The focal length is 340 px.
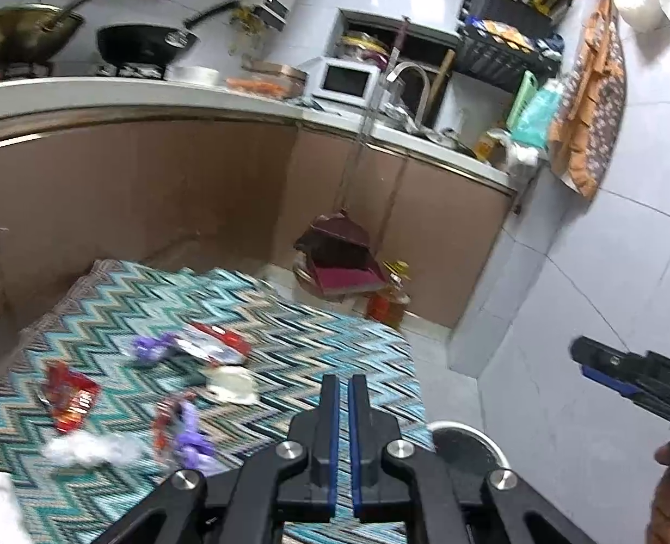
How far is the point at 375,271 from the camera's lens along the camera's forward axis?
1233 mm

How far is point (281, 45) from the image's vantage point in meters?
1.62

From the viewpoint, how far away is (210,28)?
1.18m

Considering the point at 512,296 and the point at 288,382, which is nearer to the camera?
the point at 288,382

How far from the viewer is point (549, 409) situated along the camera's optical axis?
69.7 centimetres

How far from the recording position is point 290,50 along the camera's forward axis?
162.6 centimetres

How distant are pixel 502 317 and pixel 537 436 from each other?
0.55 metres

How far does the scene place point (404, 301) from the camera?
1259mm

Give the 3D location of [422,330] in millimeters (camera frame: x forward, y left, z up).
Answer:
(1475, -397, -264)

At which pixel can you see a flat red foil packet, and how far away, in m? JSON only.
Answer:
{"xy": [67, 400], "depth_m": 0.256}

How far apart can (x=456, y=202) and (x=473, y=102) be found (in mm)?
744

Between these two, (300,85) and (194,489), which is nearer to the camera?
(194,489)

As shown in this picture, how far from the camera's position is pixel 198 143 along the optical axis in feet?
2.33

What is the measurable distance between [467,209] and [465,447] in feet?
2.94

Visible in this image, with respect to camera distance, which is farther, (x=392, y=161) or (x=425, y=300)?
(x=425, y=300)

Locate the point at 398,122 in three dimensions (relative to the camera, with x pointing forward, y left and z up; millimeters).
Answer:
(1608, -326, 789)

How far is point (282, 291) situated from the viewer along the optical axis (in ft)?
4.98

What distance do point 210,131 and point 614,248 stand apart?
1.06m

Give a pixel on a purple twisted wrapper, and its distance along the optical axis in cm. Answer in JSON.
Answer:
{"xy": [186, 432], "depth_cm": 28.2}
